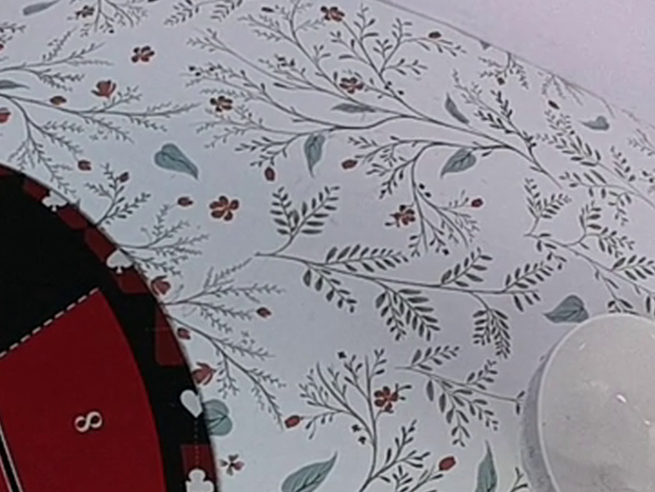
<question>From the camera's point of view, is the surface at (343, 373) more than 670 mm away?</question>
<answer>no</answer>
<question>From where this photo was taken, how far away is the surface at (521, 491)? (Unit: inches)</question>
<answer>12.0 in</answer>
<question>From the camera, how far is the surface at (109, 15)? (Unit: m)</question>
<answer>0.425 m</answer>
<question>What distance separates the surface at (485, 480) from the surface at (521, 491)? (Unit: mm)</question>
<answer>23 mm</answer>
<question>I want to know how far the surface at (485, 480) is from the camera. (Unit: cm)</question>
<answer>30.5 cm</answer>
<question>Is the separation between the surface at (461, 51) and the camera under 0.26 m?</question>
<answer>no</answer>
